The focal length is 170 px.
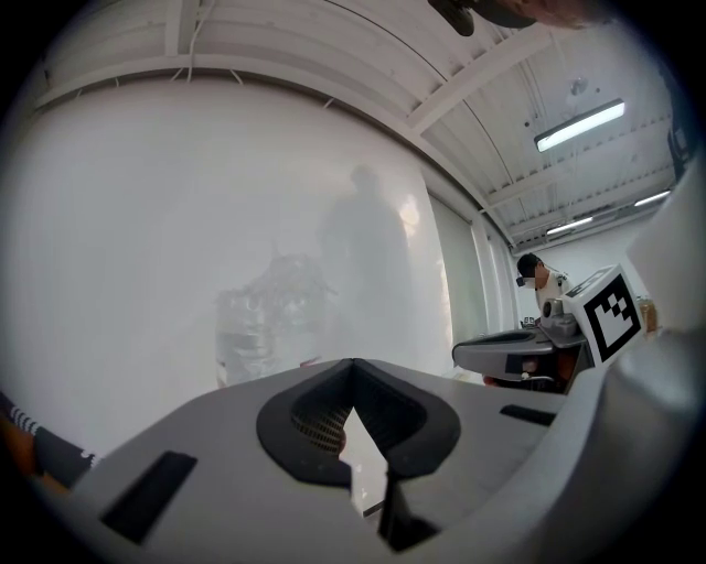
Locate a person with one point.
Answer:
(539,275)

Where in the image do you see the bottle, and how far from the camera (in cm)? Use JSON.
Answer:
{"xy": [270, 321], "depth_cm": 29.6}

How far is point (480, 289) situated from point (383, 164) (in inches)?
79.95

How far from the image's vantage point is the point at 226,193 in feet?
1.638

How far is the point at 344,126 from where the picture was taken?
3.109 feet

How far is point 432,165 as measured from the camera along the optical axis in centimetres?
154.2

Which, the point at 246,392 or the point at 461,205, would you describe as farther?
the point at 461,205

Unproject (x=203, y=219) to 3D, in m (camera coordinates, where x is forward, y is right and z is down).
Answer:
(0.444, -0.511, -0.206)

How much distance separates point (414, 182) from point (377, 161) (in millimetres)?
381

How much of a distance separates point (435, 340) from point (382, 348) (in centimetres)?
42.3

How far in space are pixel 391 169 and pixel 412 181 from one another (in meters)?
0.229

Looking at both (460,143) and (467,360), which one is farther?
(460,143)

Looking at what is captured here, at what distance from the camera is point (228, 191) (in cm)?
50.4

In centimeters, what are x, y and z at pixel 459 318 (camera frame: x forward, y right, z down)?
(142.1, 104.3, 38.5)

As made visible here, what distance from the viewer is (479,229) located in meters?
2.225

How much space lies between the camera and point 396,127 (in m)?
1.077

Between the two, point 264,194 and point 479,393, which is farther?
point 264,194

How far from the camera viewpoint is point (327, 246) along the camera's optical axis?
671 mm

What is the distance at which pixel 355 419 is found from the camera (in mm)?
556
